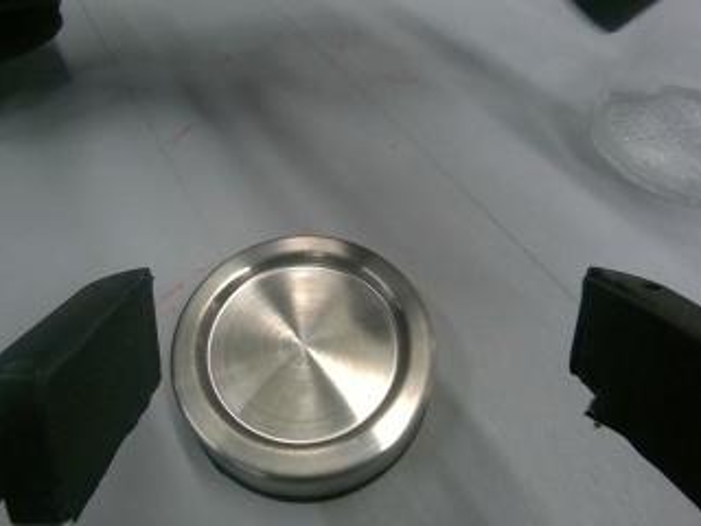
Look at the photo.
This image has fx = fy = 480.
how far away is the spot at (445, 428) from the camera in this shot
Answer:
134 millimetres
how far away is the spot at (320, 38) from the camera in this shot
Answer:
244 millimetres
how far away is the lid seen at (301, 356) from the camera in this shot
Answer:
126 millimetres
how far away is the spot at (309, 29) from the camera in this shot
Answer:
249 millimetres
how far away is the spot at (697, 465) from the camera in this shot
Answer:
70 millimetres
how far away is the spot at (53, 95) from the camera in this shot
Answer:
214 millimetres
